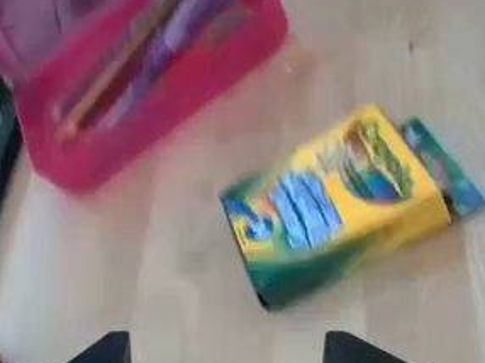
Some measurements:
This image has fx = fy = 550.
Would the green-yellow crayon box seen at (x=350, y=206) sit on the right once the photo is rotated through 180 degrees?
No
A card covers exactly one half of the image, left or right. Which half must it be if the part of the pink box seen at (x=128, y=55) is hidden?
Left
